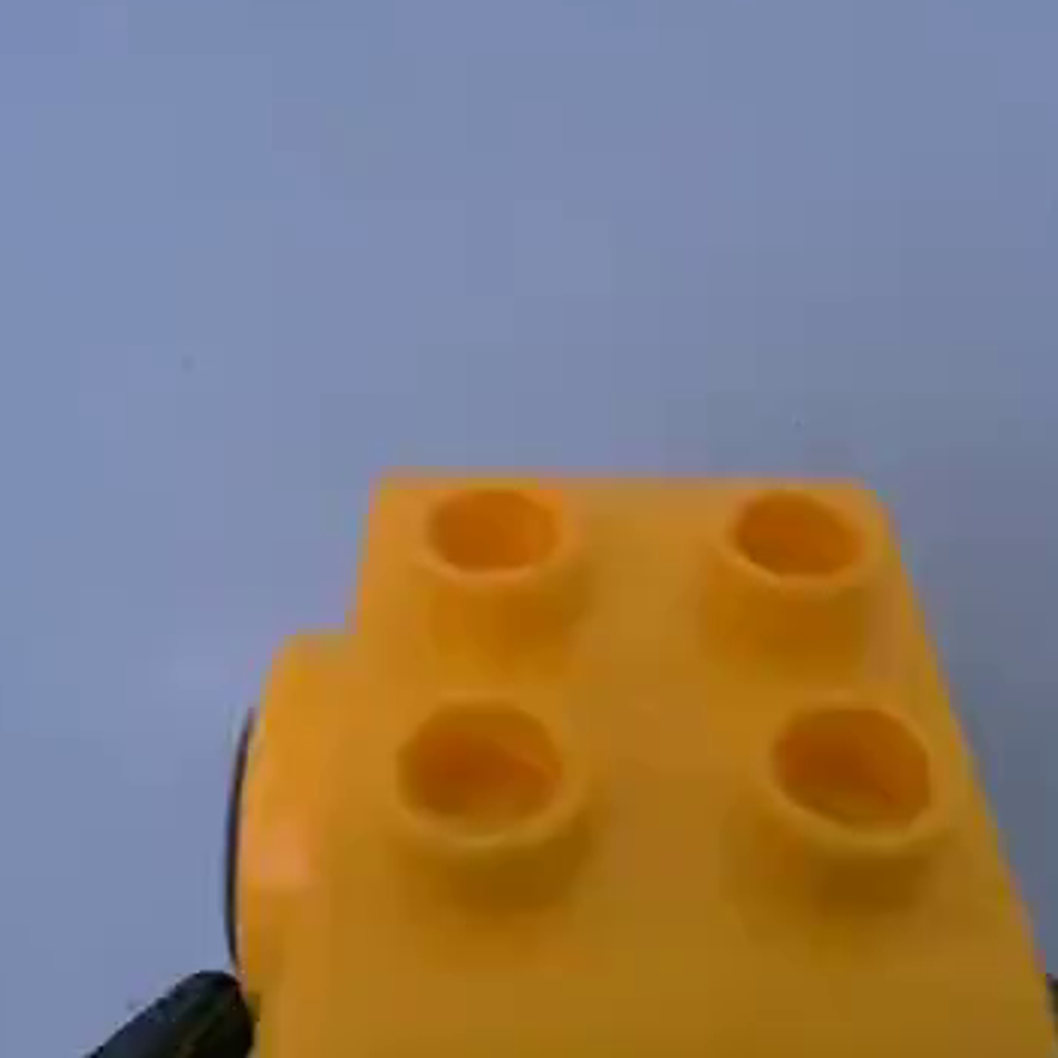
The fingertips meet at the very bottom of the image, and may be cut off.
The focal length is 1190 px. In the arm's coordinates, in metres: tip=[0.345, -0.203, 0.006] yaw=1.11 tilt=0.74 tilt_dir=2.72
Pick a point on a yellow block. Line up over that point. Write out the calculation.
Yellow block: at (642, 971)
Going straight down, the gripper lands at: (622, 1035)
Error right in the image ≈ 0.003 m
Error up in the image ≈ 0.006 m
Image right, in the arm's axes = (cos(yaw), sin(yaw)) = (cos(1.11), sin(1.11)) = (0.445, 0.896)
Image up, in the arm's axes = (-sin(yaw), cos(yaw)) = (-0.896, 0.445)
Move = error right × image right + error up × image up = 0.003 × (0.445, 0.896) + 0.006 × (-0.896, 0.445) = (-0.004, 0.005) m
Goal = tip + move = (0.345, -0.203) + (-0.004, 0.005) = (0.341, -0.198) m
Distance to move = √((-0.004)² + 0.005²) = 0.006 m
Lined up to begin with (within 0.02 m)? 0.006 < 0.02, so yes
